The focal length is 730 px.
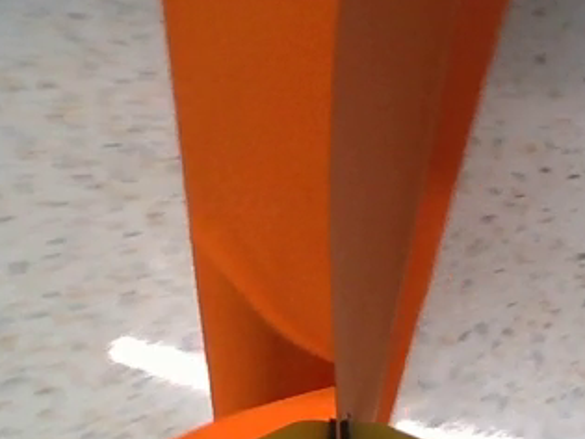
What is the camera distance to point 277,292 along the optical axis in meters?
0.185

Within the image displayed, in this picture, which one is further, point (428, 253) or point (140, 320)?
point (140, 320)

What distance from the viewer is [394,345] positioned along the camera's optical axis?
0.611 feet

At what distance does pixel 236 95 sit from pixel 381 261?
55 millimetres

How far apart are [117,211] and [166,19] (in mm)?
53

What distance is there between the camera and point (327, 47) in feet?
0.561

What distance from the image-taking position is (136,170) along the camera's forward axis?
0.197 metres

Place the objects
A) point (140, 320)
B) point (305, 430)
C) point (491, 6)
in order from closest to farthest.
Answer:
point (305, 430) → point (491, 6) → point (140, 320)

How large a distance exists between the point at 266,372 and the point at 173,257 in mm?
40

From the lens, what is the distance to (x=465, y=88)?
16.7cm

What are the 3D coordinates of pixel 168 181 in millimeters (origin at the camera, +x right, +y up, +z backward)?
(-33, 10, -195)

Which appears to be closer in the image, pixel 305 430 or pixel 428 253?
pixel 305 430

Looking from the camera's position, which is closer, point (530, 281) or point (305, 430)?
point (305, 430)

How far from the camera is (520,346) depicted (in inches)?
6.98

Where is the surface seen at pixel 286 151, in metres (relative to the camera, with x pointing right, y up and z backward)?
(-0.001, 0.017, -0.179)

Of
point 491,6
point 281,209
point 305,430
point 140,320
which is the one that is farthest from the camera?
point 140,320

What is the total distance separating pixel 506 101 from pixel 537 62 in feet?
0.037

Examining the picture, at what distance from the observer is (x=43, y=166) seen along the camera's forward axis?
0.205 meters

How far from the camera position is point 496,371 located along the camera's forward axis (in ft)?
0.592

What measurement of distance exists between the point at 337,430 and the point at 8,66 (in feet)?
0.513

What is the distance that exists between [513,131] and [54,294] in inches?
5.30

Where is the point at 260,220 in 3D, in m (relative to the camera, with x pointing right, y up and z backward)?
(-0.008, 0.000, -0.185)

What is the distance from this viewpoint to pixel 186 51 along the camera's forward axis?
185 millimetres
